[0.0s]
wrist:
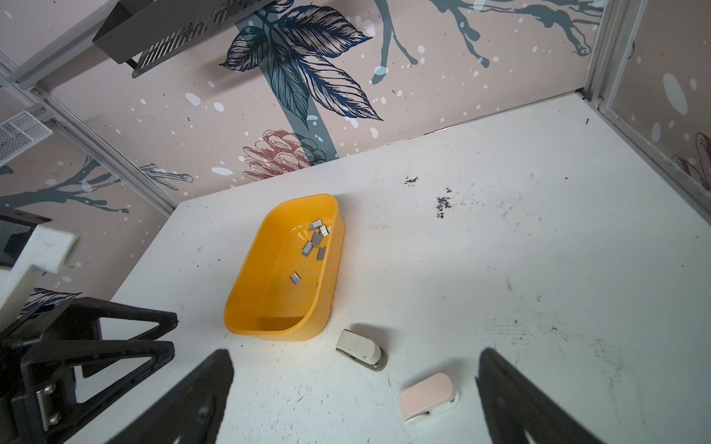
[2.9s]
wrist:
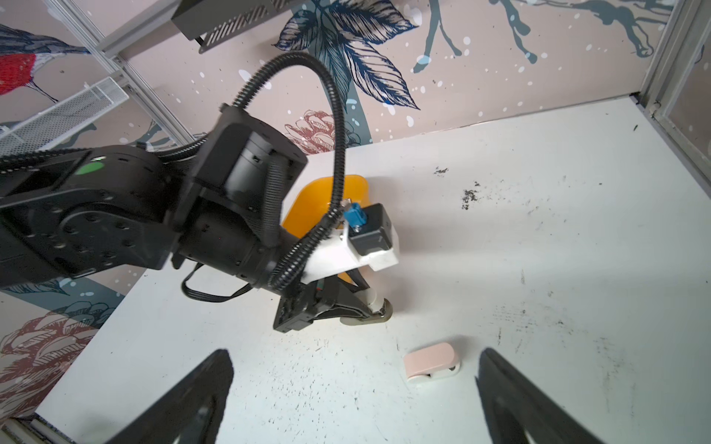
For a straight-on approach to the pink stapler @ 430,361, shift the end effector 89 mm to the right and 178 mm down.
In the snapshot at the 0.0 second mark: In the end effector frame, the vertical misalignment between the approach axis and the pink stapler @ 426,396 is 178 mm down.
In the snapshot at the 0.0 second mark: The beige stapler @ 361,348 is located 230 mm from the end effector's fingertips.
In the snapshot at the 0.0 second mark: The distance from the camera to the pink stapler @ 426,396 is 253 mm.
